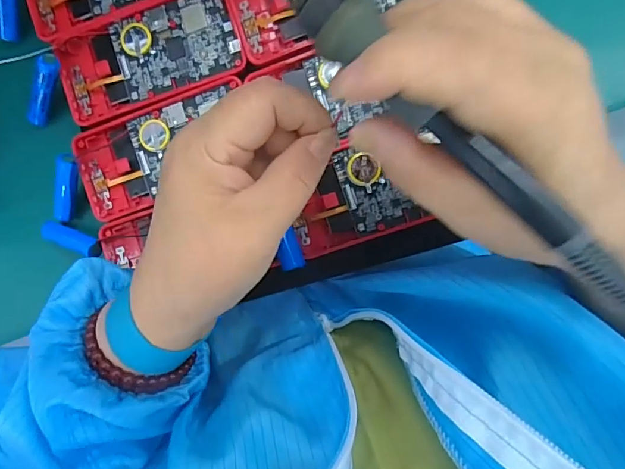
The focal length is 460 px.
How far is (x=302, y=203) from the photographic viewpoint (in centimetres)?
18.8

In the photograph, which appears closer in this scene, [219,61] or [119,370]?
[119,370]

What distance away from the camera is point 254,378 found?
10.08 inches

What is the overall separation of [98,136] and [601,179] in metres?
0.278

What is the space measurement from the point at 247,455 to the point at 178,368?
56mm

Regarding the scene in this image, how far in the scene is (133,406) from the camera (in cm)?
20.0

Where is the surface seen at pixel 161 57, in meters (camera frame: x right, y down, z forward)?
(-0.102, -0.117, 0.293)

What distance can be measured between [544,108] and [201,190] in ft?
0.385

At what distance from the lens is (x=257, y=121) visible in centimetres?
17.7

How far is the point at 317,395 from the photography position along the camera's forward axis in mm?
233

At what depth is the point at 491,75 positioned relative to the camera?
0.137 metres

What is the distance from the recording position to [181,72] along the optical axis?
29.5cm

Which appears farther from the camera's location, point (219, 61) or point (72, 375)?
point (219, 61)

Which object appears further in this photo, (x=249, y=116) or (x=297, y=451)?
(x=297, y=451)

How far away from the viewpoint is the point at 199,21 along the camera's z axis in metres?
0.294

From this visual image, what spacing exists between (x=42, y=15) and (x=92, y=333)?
23.2 cm

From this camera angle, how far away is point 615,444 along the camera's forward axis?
198mm

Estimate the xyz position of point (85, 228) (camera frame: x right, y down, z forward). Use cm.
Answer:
(-17.1, -0.4, 31.8)

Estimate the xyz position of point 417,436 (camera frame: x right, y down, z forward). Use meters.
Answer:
(0.045, 0.093, 0.215)

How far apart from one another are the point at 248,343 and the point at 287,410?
95 millimetres

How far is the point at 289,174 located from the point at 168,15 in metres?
0.183

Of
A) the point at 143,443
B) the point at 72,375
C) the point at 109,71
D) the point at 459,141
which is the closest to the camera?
the point at 459,141

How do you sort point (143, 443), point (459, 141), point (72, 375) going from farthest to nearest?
point (143, 443), point (72, 375), point (459, 141)
